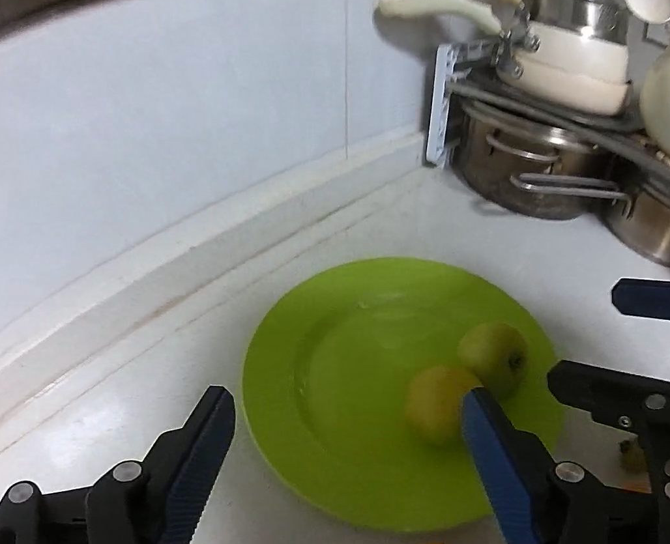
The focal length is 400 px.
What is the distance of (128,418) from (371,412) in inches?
6.82

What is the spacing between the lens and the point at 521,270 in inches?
14.00

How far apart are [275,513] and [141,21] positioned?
32.4 centimetres

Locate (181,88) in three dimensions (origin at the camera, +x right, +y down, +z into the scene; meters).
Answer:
(-0.114, -0.136, 0.259)

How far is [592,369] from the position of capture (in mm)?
119

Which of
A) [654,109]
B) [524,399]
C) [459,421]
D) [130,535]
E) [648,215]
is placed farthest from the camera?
[648,215]

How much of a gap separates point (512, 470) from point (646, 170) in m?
0.436

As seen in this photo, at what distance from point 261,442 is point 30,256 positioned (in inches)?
8.22

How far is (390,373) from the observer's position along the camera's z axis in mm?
270

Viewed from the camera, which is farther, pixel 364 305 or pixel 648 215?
pixel 648 215

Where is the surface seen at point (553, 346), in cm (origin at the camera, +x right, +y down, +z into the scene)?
(17.6, 5.9, 28.5)

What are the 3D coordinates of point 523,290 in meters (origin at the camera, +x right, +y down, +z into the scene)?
(0.171, 0.016, 0.336)

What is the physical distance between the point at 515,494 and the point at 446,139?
1.568 ft

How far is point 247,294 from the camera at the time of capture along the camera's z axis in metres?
0.341

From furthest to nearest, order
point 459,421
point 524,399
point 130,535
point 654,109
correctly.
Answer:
point 654,109 > point 524,399 > point 459,421 > point 130,535

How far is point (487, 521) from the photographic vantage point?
0.622ft

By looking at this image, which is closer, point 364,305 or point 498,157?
point 364,305

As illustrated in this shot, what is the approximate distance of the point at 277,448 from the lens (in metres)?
0.216

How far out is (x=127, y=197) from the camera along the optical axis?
27.1 cm

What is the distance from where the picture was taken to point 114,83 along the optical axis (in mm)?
220

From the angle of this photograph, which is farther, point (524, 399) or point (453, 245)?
point (453, 245)

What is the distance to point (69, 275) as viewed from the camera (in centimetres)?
25.9

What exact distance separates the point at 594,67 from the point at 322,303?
36.3cm
